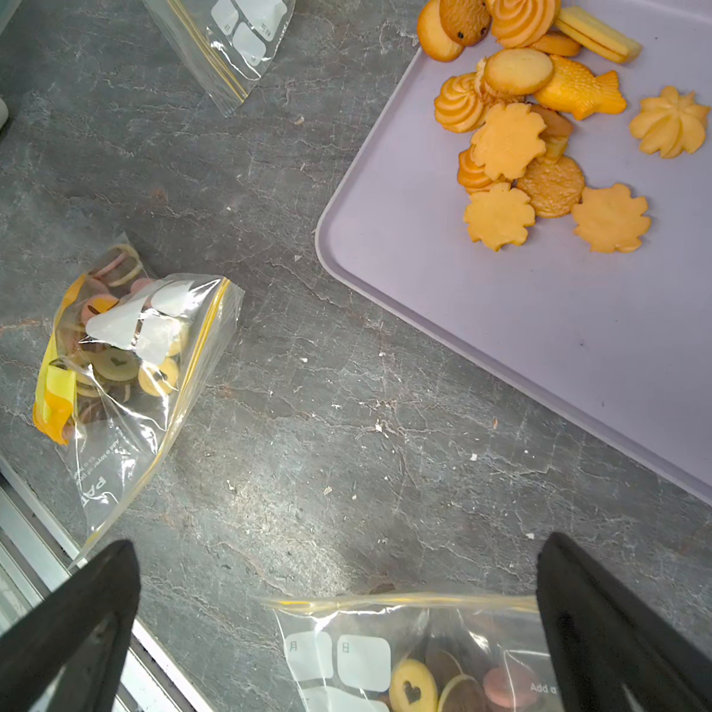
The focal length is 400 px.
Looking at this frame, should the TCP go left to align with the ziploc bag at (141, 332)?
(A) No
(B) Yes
B

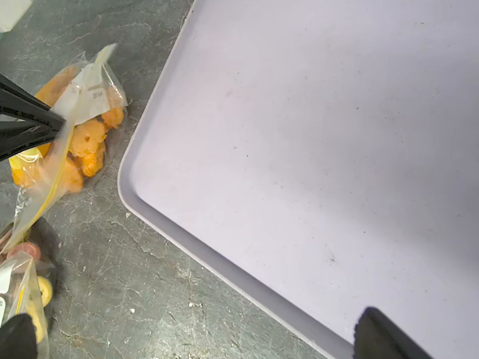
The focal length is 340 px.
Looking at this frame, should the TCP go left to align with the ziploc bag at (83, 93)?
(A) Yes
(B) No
A

